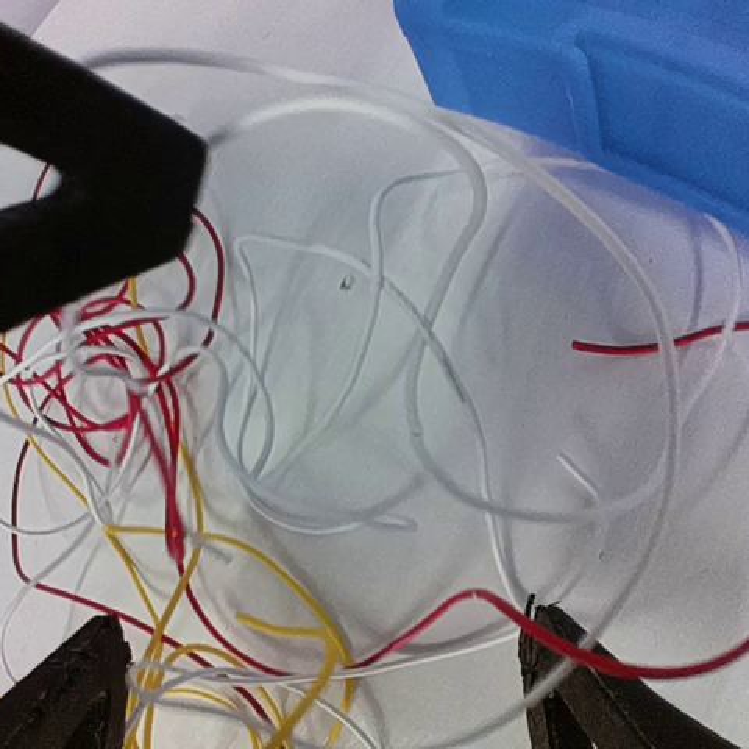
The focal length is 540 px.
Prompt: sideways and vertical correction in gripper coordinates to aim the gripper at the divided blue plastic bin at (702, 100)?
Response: right: 65 mm / up: 100 mm

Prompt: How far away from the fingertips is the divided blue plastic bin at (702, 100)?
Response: 121 mm

